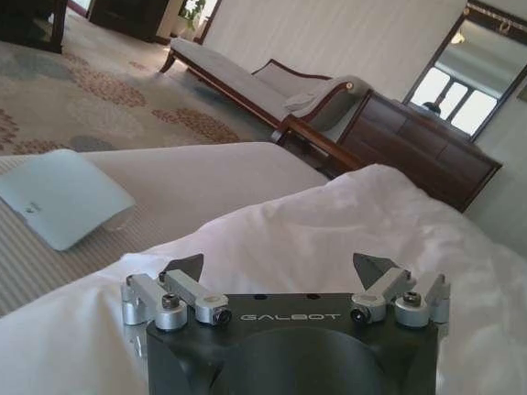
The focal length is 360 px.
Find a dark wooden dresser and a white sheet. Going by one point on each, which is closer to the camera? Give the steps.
Dark wooden dresser: pixel (389, 133), depth ≈ 286.6 cm
White sheet: pixel (60, 345), depth ≈ 23.4 cm
Depths: 23.4 < 286.6
Closer: white sheet
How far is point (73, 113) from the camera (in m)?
1.92
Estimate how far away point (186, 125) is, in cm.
258.8
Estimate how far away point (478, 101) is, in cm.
291.8
